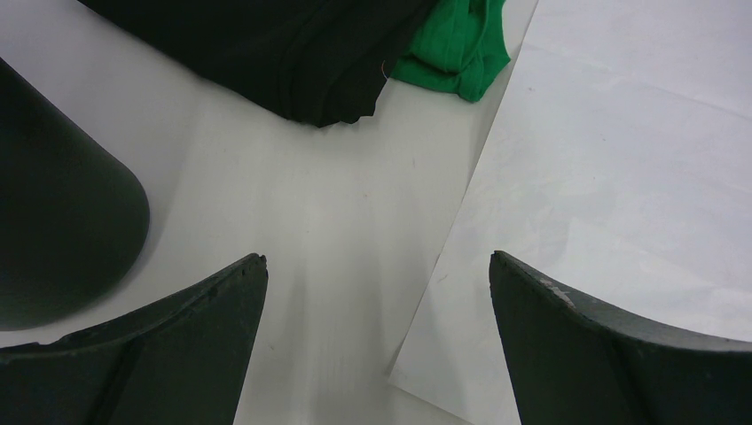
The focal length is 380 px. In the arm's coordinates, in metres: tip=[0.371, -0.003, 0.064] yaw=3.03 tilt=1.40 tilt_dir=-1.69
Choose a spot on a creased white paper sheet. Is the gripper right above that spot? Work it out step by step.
Creased white paper sheet: pixel (609, 194)
Spot straight below the gripper: (376, 300)
Error right in the image ~ 0.139 m
Error up in the image ~ 0.064 m
Image right, in the arm's axes = (cos(yaw), sin(yaw)) = (cos(3.03), sin(3.03)) = (-0.994, 0.111)
Image up, in the arm's axes = (-sin(yaw), cos(yaw)) = (-0.111, -0.994)
Move = error right * image right + error up * image up = 0.139 * (-0.994, 0.111) + 0.064 * (-0.111, -0.994) = (-0.145, -0.048) m
Goal = tip + move = (0.371, -0.003) + (-0.145, -0.048) = (0.226, -0.051) m
Distance to move = sqrt((-0.145)**2 + (-0.048)**2) = 0.153 m
Lined up (within 0.02 m)? 0.153 >= 0.02, so no
